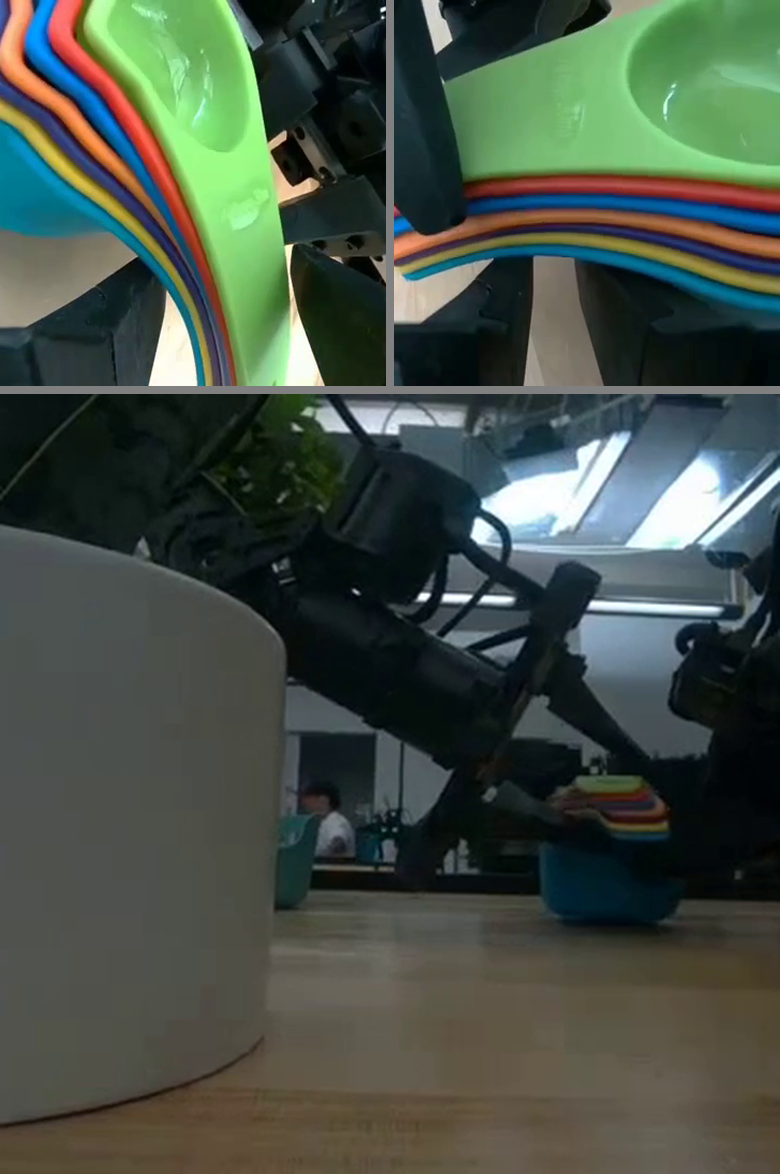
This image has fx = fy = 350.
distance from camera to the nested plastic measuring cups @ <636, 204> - 6.2 centimeters
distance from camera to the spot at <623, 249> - 7.0 centimeters
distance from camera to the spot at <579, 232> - 6.9 centimeters
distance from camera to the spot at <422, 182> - 5.5 centimeters
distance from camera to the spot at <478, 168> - 6.4 centimeters
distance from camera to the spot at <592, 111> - 6.4 centimeters
